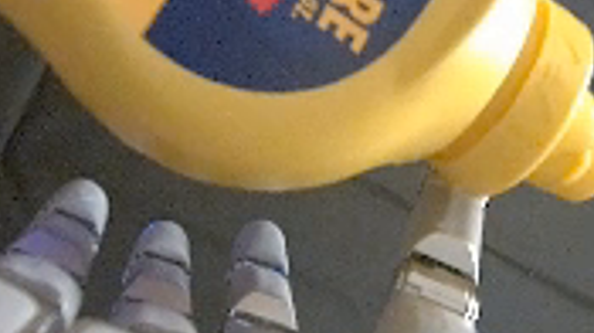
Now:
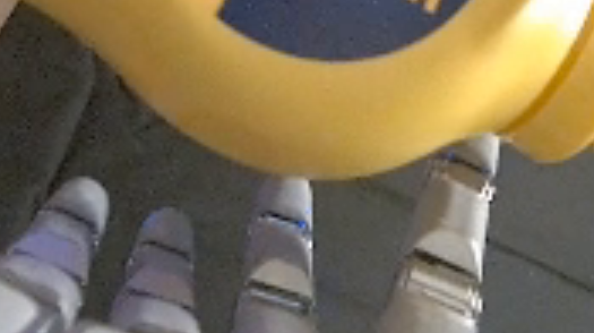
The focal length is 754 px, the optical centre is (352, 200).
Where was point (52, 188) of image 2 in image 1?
[8, 149]
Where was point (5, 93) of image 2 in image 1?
out of view
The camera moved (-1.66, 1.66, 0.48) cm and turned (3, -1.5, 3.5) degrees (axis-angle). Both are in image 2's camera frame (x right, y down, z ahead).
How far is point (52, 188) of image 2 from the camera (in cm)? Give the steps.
Same point in image 1: (8, 149)
Lens distortion: small
With the camera's turn undone = (8, 149) rotated by (-3, 1.5, -3.5) degrees = (31, 209)
Parallax in x = 31 − 52 = -21 px
Pixels from centre = 31 − 352 = -321 px
Depth = (focal length × move right − pixels from centre × move ahead) ÷ parallax = (754 × (-1.66) − (-321) × 0.48) ÷ (-21) = (-1251.64 − (-154.08)) ÷ (-21) = -1097.56 ÷ (-21) = 52.3 cm
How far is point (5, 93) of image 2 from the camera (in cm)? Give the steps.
Same point in image 1: out of view, so can't triangulate
Depth by eye ≈ 52.7 cm
